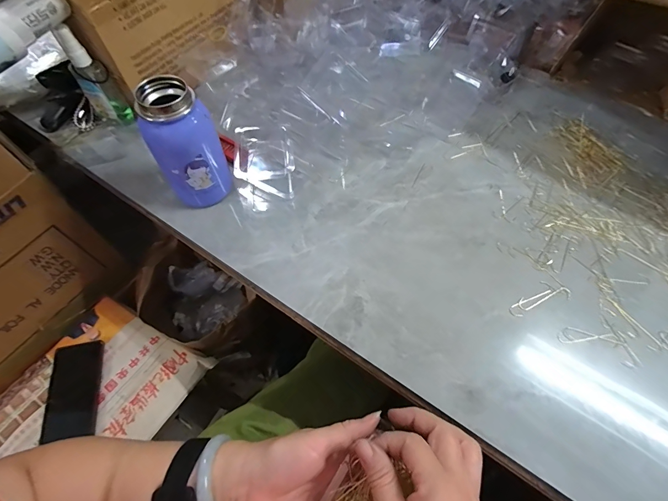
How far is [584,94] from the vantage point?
0.578 meters

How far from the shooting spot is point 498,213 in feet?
1.457

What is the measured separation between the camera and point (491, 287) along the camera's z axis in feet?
1.278

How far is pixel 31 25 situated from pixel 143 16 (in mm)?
131

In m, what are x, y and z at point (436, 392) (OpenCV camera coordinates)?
(0.100, 0.138, 0.331)

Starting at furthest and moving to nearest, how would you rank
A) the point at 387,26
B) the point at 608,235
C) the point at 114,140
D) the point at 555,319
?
the point at 387,26
the point at 114,140
the point at 608,235
the point at 555,319

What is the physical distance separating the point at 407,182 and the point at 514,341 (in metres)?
0.239

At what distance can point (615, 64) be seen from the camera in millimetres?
573

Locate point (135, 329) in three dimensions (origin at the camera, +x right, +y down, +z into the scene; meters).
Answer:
(-0.375, 0.148, 0.640)

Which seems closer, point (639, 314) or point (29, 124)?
point (639, 314)

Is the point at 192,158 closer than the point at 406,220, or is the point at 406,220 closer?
the point at 192,158

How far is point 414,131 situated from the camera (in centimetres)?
52.1

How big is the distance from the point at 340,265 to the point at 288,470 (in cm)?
21.1

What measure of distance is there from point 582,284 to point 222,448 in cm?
41.8

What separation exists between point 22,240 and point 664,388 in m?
0.839

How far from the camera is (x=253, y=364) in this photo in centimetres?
103.4

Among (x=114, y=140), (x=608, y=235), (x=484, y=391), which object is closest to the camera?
(x=484, y=391)

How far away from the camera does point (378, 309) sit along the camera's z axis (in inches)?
14.71

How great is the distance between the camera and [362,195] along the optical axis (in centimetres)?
45.7

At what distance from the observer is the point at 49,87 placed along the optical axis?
546mm

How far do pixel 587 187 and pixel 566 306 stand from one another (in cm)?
19.8

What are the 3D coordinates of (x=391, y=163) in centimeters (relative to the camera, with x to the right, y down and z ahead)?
(8.3, -12.6, 49.1)

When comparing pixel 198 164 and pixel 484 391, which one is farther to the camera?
pixel 198 164
